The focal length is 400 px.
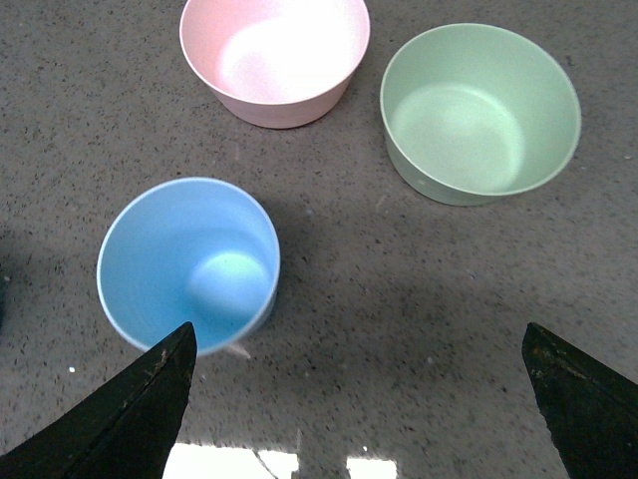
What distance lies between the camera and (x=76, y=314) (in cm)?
23.6

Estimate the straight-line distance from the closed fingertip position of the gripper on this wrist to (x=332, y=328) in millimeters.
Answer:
138

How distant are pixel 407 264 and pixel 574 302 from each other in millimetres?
105

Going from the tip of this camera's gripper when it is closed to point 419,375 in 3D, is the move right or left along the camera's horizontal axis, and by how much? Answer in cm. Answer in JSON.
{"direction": "right", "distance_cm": 4.9}

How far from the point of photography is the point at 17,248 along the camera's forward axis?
0.248 m

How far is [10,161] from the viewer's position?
0.266 metres

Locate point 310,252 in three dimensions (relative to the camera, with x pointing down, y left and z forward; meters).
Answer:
(0.005, 0.006, 0.249)

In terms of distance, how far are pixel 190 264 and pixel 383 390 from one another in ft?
0.434

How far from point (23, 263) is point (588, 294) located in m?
0.351

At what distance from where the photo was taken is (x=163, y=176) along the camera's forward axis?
0.264m

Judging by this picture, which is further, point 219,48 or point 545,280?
point 219,48

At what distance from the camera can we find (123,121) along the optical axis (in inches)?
10.88

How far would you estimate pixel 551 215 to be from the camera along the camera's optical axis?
25.9 cm

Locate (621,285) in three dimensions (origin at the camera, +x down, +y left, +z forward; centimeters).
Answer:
(2.6, -18.8, 24.5)

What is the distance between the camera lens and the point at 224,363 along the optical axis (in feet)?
0.750

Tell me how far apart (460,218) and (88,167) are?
24.9 cm

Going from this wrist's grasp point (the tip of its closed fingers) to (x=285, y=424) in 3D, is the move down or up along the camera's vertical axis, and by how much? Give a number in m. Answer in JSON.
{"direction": "down", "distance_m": 0.078}

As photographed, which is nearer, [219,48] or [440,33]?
[440,33]

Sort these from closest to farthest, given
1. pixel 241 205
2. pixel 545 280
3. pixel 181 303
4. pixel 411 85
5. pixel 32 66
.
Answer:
pixel 241 205
pixel 181 303
pixel 545 280
pixel 411 85
pixel 32 66

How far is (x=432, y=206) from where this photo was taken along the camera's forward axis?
0.259 meters

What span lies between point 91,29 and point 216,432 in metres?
0.305

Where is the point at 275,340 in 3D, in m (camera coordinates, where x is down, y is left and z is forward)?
(0.057, 0.026, 0.233)

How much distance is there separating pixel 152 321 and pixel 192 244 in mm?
53

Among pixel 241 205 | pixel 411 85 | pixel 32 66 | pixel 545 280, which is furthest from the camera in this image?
pixel 32 66

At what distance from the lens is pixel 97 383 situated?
22.4 centimetres

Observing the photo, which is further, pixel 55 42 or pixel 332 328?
pixel 55 42

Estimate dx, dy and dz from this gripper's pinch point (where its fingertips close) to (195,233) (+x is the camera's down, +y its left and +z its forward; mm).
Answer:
(-28, 74, 111)
